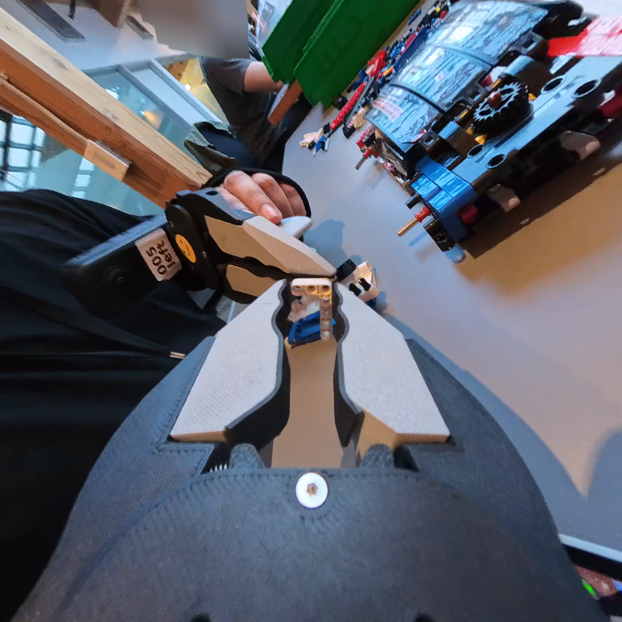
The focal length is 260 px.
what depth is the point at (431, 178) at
approximately 13.8 centimetres
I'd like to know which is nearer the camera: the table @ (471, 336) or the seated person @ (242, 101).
the table
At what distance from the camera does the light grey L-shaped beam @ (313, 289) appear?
approximately 14.7 centimetres
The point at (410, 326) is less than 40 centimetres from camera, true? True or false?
true
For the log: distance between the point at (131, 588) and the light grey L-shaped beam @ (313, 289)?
approximately 12.4 centimetres
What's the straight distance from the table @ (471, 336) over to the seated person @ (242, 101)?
approximately 155.0 centimetres
